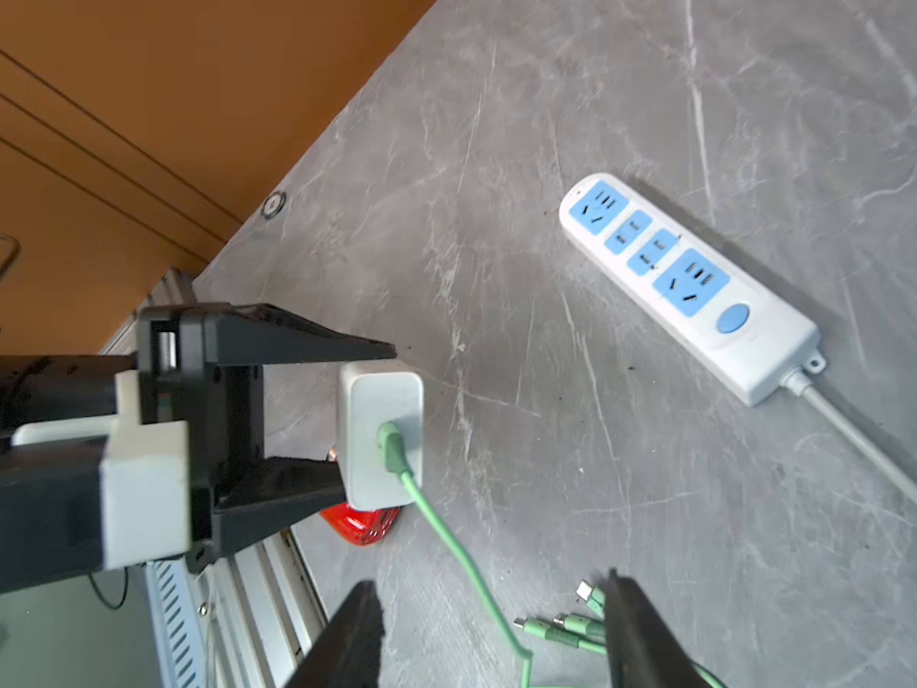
If I wanted my jaws lined up with the white charger block at (382, 391), how far would I slide sideways in m? Just the number. Count left as positive.
0.048
Figure out the distance from the fingertips to the white power strip at (719, 312). Give it in m. Just the number.
0.246
How far forward of the tool tip is the white charger block at (382, 391), along the tool axis in m? Just the number.
0.113
